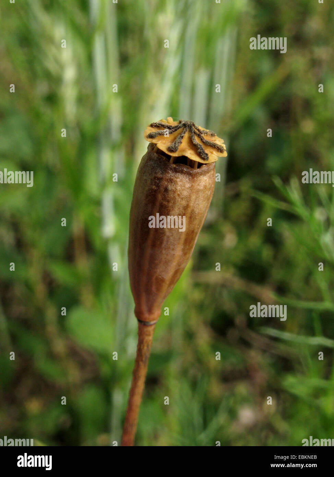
From the viewpoint of this photo, the poppy seed pod at (165, 230) is 7.6cm away.
The real-world length of the poppy seed pod at (165, 230) comes to approximately 3.5cm.
